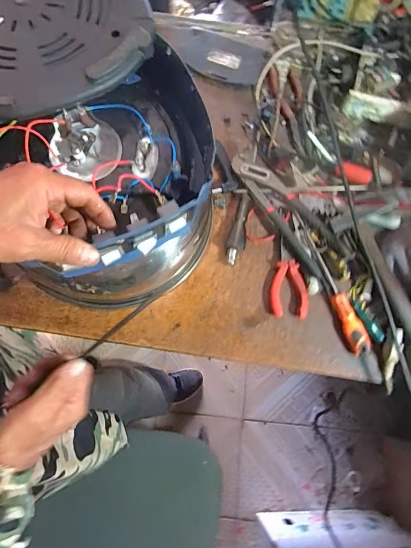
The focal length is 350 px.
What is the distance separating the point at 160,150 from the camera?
396 millimetres

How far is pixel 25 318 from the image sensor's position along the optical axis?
49.4 centimetres

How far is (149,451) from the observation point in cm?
119.9

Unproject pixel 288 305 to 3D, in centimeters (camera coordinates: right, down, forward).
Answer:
(12.6, 4.7, 52.5)

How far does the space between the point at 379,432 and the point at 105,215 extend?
1.34 m

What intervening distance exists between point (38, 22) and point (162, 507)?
1176mm

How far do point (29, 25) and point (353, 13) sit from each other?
46.0 centimetres

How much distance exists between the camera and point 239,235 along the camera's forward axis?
0.53m

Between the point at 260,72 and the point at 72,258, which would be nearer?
the point at 72,258

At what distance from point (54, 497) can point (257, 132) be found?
4.242 feet

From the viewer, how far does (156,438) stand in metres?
1.22

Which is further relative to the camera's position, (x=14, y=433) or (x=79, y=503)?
(x=79, y=503)

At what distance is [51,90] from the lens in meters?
0.33

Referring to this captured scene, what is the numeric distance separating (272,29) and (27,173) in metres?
0.60

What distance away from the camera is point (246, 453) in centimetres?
119.3

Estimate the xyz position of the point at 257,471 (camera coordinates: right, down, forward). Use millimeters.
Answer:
(177, 676, 1184)

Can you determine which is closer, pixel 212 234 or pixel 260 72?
pixel 212 234

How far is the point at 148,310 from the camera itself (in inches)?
19.86

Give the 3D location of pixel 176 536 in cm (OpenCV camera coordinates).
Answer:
(-7.8, 72.0, 95.0)

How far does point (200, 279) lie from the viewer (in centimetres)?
52.4

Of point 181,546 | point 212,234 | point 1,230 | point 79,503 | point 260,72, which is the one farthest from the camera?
point 79,503

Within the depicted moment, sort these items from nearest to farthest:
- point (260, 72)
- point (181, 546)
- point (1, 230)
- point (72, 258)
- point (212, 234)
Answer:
point (1, 230) < point (72, 258) < point (212, 234) < point (260, 72) < point (181, 546)

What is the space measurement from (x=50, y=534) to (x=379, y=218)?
1283 millimetres
